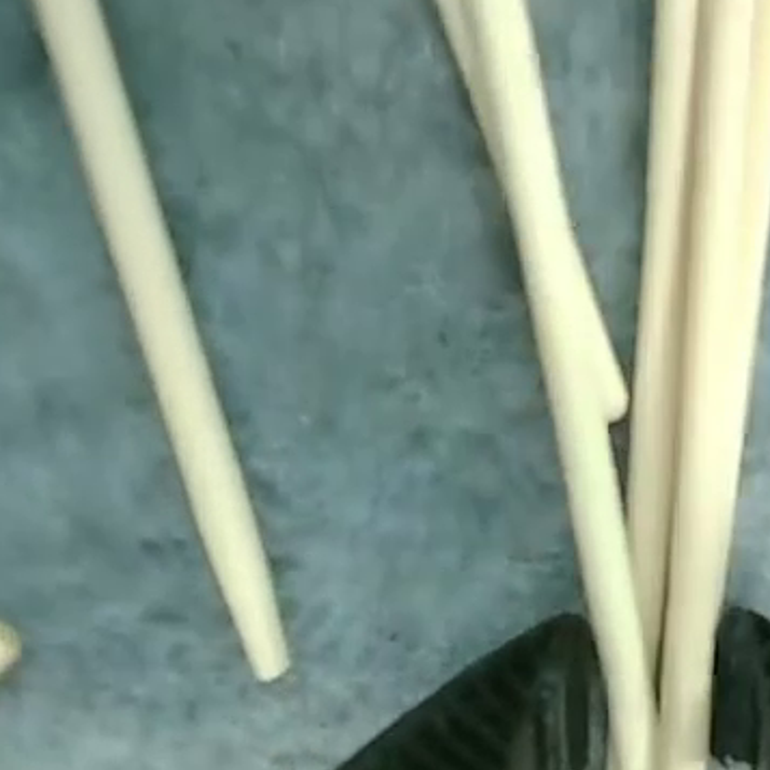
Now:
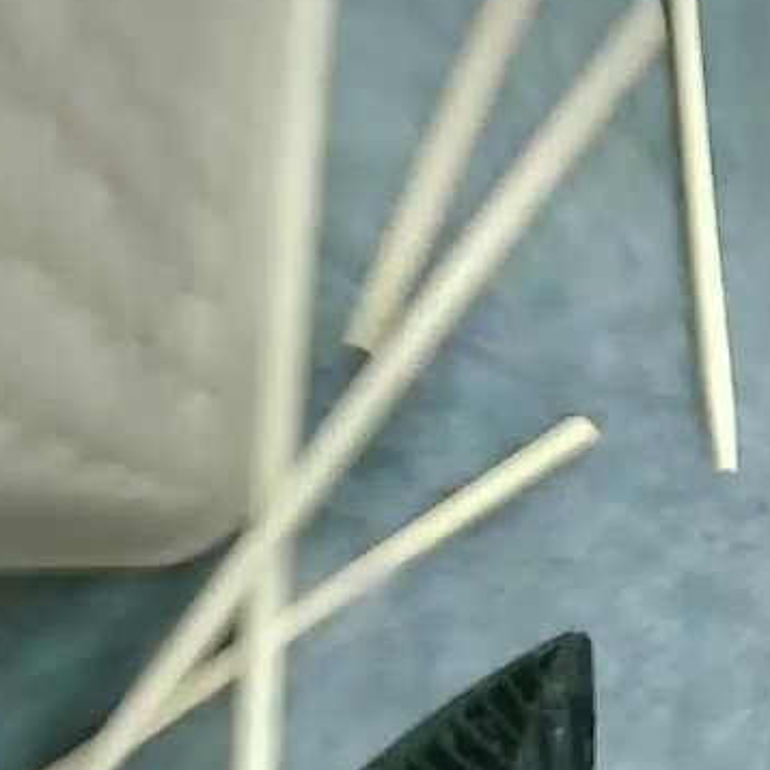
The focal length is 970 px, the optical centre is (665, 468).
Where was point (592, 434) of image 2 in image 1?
[24, 640]
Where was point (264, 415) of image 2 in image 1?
out of view
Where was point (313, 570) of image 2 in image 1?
out of view
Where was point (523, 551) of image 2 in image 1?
out of view
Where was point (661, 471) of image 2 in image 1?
[174, 671]
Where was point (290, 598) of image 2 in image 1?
out of view
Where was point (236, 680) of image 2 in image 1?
out of view
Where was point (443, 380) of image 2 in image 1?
out of view
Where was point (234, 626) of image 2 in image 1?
out of view
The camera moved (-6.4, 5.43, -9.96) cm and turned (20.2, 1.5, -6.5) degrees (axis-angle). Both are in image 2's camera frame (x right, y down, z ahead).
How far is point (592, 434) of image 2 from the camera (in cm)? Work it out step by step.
In image 1: (24, 640)
Lens distortion: small
Without the rotation = (24, 640) rotated by (-20.2, -1.5, 6.5) degrees = (-136, 948)
Parallax in x = -136 - 592 = -728 px
Pixels from centre = -136 - 665 = -801 px
Depth = (focal length × move right - pixels from centre × move ahead) / parallax = (970 × (-6.4) - (-801) × (-9.96)) / (-728) = (-6208 - 7977.96) / (-728) = -14185.96 / (-728) = 19.5 cm
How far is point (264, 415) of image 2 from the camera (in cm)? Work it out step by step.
In image 1: out of view, so can't triangulate
Estimated depth ≈ 18.5 cm
